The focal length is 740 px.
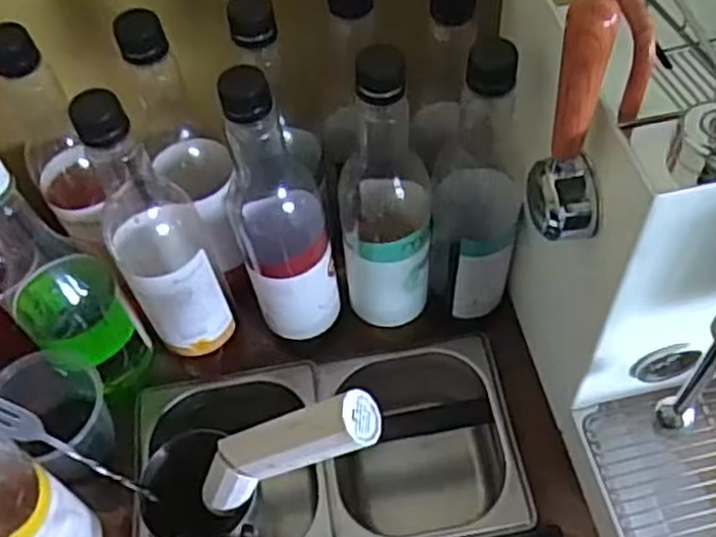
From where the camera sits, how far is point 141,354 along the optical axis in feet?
2.152

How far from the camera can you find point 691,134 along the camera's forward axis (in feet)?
1.174

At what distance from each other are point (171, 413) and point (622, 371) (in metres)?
0.378

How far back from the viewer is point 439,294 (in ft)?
2.055

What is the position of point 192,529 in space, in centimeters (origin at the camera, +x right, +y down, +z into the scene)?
(-11.8, 18.7, 53.6)

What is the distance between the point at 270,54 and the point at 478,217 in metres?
0.187

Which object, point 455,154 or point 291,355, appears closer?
point 455,154

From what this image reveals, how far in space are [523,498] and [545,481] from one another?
0.025m

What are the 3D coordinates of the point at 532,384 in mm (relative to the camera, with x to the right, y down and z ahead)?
(145, 97, 615)

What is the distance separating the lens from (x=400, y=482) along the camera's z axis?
2.282 ft

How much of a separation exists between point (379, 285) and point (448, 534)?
202 mm

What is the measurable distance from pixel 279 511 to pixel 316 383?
127 millimetres

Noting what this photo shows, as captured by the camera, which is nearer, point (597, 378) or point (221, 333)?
point (597, 378)

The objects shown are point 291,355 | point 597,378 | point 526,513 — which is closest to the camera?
point 597,378

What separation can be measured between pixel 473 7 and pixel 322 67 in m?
0.126

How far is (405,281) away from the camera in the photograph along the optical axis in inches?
23.14

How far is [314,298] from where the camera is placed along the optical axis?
1.959 ft

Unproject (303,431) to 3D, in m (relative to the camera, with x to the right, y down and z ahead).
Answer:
(-0.033, 0.100, 0.456)

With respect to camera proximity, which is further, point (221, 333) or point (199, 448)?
point (221, 333)

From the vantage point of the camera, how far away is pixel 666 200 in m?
0.352

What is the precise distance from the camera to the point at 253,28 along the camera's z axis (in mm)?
481

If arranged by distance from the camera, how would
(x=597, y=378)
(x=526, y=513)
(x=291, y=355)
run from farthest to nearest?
(x=291, y=355)
(x=526, y=513)
(x=597, y=378)

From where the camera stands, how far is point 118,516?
1.926 ft
